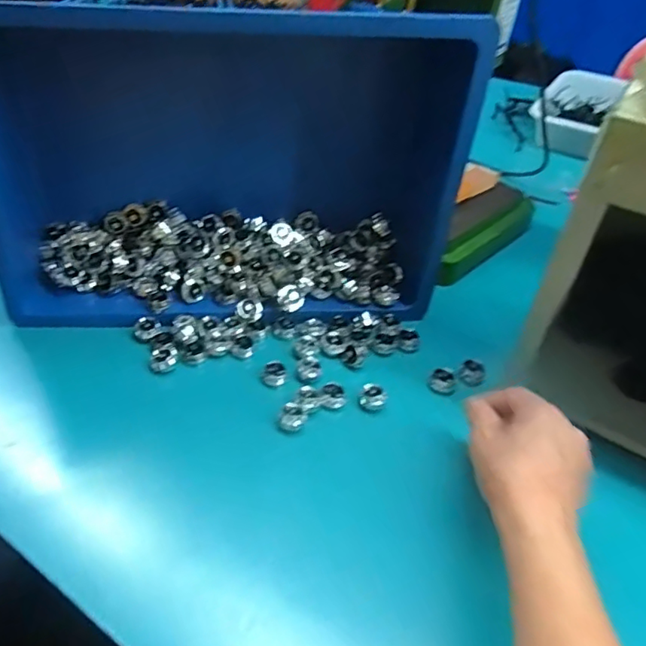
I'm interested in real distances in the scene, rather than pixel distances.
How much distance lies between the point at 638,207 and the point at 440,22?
8.10 inches

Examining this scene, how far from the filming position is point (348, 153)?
2.130 feet

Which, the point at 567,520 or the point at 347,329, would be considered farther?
the point at 347,329

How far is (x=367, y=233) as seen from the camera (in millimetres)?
629

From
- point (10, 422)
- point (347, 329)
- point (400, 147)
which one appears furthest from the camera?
point (10, 422)

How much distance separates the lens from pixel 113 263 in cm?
56.6

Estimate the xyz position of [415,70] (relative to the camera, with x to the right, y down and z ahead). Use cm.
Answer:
(9.9, -27.9, 57.7)

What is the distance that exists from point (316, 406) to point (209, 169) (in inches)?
12.48

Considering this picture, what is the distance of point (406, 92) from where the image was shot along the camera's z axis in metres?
0.599

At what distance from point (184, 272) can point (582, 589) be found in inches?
16.78

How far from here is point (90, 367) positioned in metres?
1.344

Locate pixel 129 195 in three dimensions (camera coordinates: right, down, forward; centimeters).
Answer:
(-23.6, -15.6, 61.5)

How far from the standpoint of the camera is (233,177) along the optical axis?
0.643m

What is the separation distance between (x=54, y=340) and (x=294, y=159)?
0.985 metres

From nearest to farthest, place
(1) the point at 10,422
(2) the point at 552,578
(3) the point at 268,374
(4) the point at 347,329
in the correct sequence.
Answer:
(2) the point at 552,578 → (3) the point at 268,374 → (4) the point at 347,329 → (1) the point at 10,422

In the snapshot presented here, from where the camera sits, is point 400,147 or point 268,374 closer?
point 268,374

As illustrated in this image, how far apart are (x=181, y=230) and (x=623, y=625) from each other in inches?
20.35

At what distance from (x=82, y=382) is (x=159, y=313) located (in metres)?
0.916

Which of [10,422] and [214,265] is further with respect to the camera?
[10,422]

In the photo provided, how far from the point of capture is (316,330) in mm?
577

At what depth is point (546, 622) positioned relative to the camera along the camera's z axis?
32.1 cm

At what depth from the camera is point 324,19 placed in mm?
410

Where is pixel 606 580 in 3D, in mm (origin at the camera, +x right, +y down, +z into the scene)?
(223, 203, 502)
